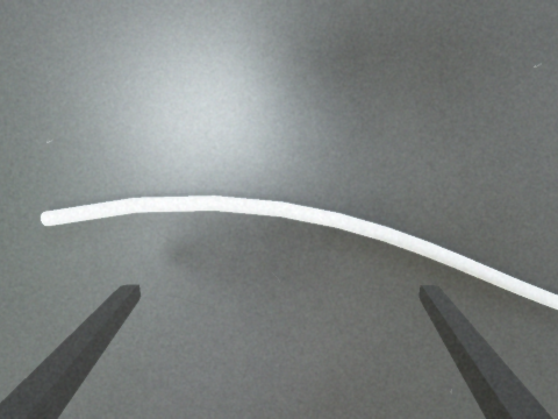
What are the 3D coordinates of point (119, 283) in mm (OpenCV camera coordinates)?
(-62, 29, 149)

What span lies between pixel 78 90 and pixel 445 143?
0.12m

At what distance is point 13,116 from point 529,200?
18.3cm

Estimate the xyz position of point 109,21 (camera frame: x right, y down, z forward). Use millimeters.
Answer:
(-53, -59, 122)

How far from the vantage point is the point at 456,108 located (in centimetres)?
12.5

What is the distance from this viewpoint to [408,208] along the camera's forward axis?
5.35 inches

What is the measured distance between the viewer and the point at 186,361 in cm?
15.8

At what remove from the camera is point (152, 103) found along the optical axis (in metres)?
0.13

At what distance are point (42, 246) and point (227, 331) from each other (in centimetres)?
7.7

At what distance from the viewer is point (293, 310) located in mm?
149

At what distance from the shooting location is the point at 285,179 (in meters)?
0.13

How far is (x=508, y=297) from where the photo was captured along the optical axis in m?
0.14

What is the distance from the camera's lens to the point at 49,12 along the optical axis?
0.399 ft

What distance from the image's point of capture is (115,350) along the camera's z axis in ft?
0.52

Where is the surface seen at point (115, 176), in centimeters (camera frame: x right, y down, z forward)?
(-5.8, -1.2, 13.6)

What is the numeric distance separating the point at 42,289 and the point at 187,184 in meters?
0.07

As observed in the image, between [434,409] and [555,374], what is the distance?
0.171 ft
